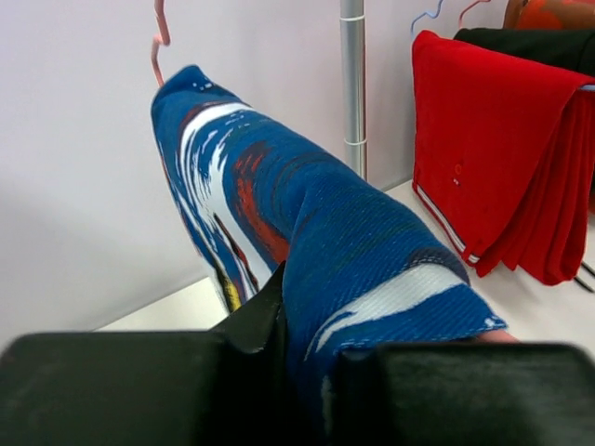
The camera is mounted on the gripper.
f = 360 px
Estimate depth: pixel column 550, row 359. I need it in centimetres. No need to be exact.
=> Pixel column 550, row 359 sits about 3cm away.
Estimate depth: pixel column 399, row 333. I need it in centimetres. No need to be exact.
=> Pixel column 399, row 333 sits about 7cm away.
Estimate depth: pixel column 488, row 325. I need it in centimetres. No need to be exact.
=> Pixel column 488, row 325 sits about 7cm away.
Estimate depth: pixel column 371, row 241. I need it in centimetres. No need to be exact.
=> Pixel column 371, row 241 sits about 9cm away.
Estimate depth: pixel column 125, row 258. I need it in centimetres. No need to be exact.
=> Pixel column 125, row 258 sits about 59cm away.
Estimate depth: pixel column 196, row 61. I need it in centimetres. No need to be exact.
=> Pixel column 196, row 61 sits about 47cm away.
